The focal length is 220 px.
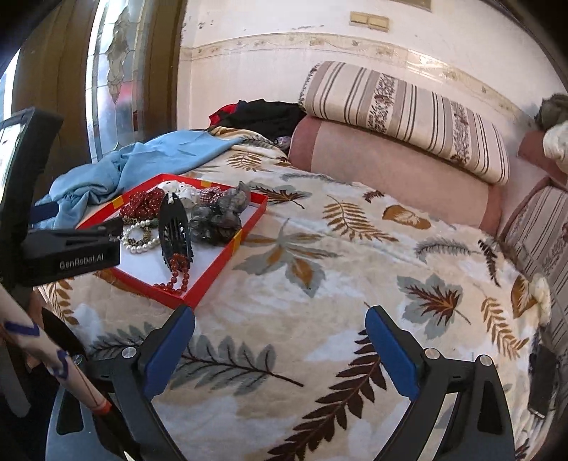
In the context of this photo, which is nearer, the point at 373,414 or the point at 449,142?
the point at 373,414

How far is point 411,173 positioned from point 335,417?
2.152 feet

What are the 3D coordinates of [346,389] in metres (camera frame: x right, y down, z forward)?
(0.062, 0.136, 0.165)

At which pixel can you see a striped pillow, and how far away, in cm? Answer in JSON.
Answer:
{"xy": [401, 113], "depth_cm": 48.3}

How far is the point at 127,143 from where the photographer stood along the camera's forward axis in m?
0.88

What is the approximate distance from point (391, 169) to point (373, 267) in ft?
1.38

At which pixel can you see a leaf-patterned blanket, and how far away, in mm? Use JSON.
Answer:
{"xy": [320, 283], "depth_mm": 281}

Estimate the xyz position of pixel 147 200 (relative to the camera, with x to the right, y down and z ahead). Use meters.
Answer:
(-0.222, -0.074, 0.311)

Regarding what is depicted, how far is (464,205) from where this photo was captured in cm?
50.1

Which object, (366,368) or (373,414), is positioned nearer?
(373,414)

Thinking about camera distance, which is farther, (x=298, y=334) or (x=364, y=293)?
(x=364, y=293)

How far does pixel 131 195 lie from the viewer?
1.061 feet

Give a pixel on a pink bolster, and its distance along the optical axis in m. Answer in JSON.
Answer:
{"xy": [383, 170], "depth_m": 0.589}

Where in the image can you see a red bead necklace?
(176, 273)

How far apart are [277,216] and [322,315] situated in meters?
0.21

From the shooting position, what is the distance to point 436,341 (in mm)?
210

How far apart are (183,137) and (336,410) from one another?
2.908 ft

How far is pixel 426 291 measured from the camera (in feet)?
0.94

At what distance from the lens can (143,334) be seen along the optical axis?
180mm

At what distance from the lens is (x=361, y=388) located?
166mm

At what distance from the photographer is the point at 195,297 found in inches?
8.47
